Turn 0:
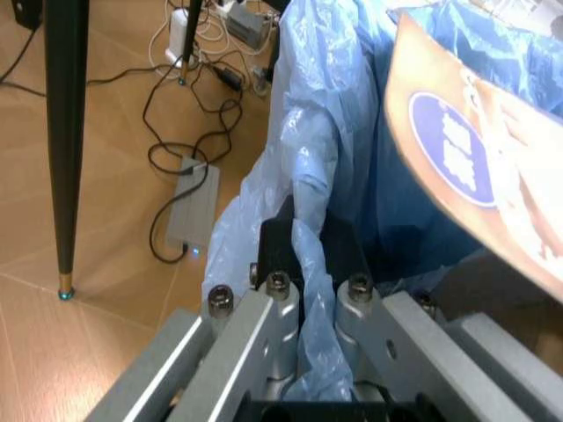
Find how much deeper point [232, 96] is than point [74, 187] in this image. 76.1 centimeters
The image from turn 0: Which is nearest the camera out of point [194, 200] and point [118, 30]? point [194, 200]
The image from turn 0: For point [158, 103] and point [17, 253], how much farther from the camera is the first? 38.3 centimeters
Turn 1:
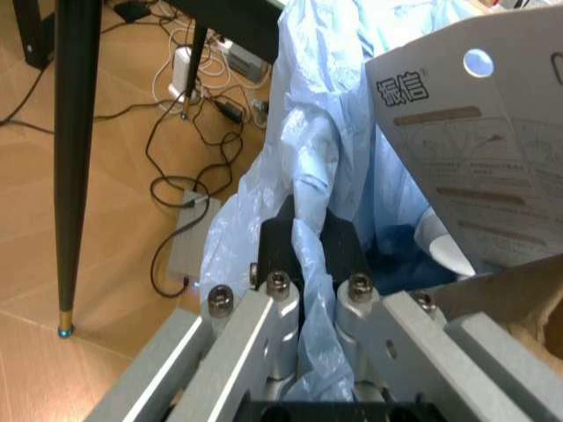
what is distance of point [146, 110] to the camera 114.3 centimeters
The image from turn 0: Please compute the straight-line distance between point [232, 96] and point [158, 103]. 32.0 centimeters
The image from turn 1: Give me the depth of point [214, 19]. 24.5 centimeters
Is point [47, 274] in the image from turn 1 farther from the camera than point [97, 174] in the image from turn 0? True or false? false
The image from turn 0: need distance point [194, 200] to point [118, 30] 71.5 centimeters
